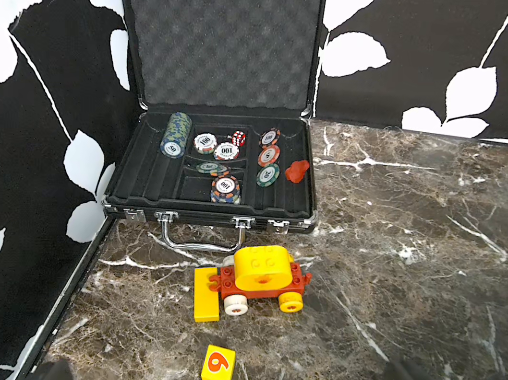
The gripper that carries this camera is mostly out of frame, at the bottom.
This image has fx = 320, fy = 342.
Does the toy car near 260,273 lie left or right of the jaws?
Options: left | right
right
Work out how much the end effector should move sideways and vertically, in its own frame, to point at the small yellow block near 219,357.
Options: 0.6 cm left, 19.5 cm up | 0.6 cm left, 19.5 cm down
0.6 cm left, 19.5 cm down
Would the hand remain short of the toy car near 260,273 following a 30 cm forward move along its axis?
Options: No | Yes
No
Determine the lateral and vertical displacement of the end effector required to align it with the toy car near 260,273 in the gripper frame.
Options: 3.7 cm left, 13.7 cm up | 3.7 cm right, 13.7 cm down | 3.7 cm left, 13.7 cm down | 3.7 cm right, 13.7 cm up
3.7 cm right, 13.7 cm down
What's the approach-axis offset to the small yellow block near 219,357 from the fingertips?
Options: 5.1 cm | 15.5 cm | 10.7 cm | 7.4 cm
15.5 cm
